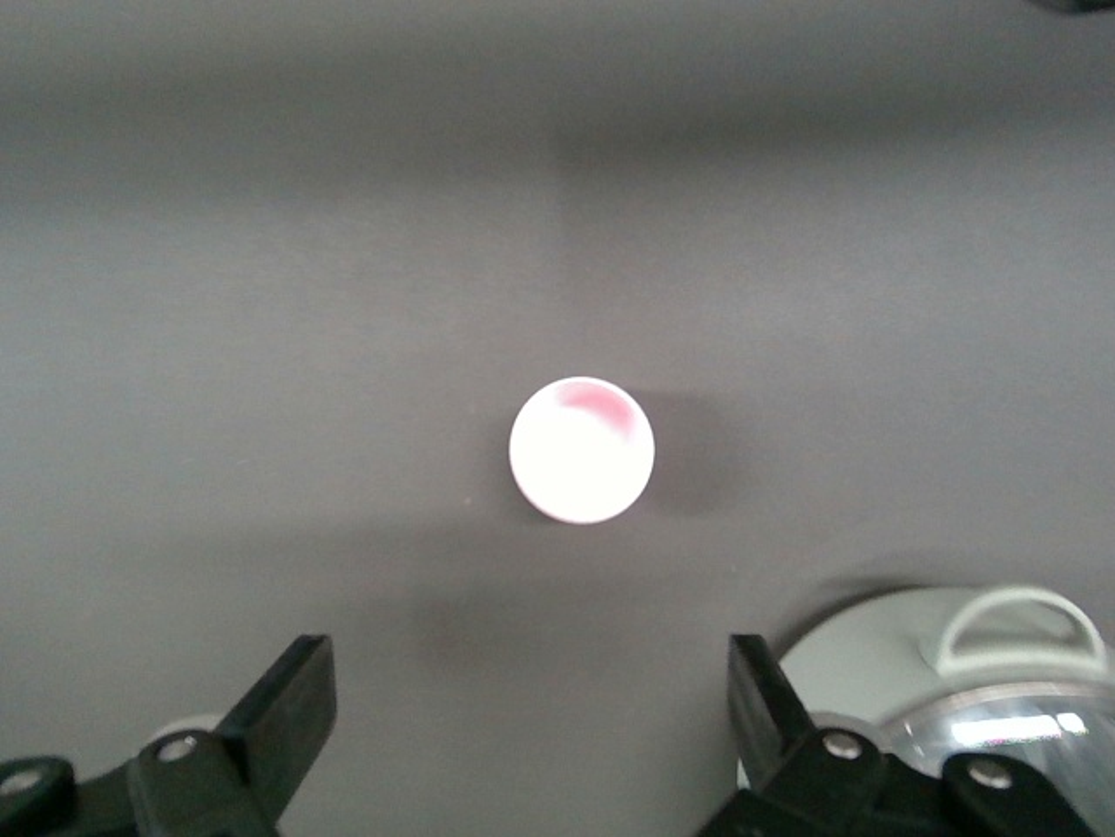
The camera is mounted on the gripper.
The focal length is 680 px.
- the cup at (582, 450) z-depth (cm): 41.0
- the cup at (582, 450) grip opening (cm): 8.5
